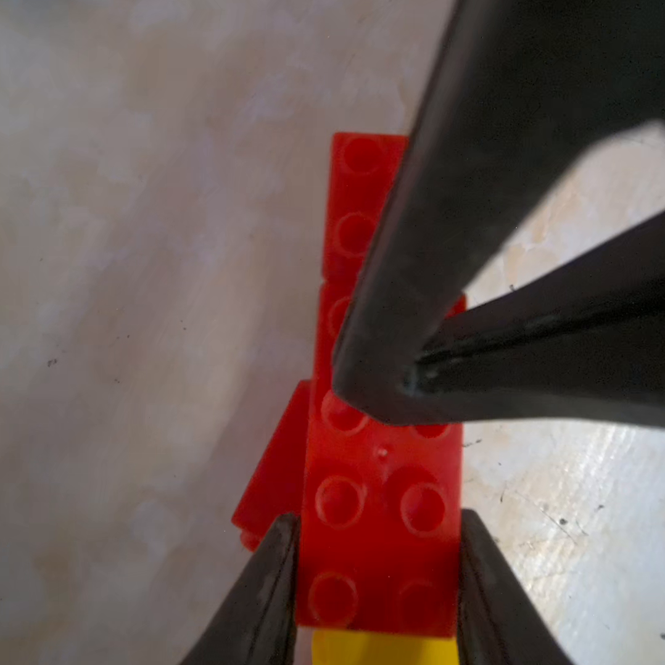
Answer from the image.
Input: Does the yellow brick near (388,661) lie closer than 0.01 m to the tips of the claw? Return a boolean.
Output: false
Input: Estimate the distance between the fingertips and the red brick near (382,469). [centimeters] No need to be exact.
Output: Around 2 cm to the red brick near (382,469).
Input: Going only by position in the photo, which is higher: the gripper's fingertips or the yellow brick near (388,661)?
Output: The gripper's fingertips are higher in the photo.
